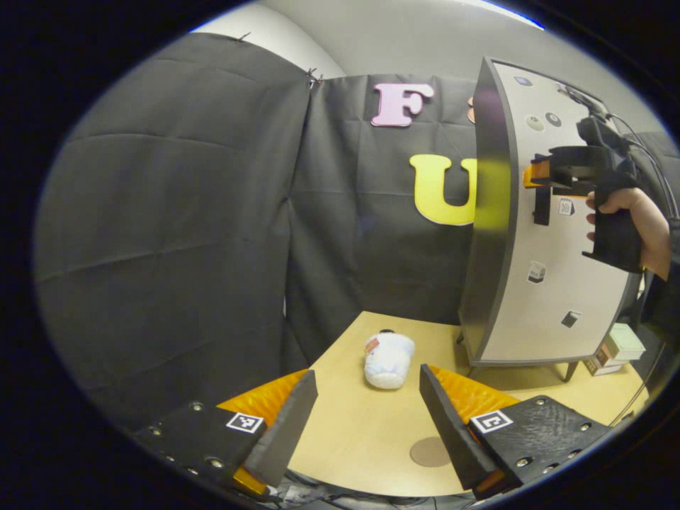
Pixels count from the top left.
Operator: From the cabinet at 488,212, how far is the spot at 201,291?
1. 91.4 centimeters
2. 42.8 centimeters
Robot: 1
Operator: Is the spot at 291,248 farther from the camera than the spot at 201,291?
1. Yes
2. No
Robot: 1
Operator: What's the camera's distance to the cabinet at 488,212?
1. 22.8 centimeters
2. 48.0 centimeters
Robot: 2
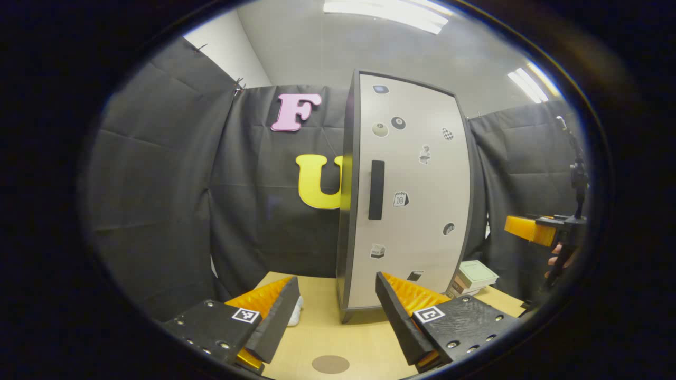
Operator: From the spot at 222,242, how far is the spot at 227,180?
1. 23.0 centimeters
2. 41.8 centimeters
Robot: 2
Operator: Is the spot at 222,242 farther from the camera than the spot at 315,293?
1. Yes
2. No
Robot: 1
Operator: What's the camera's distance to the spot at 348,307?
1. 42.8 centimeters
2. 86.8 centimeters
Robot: 1
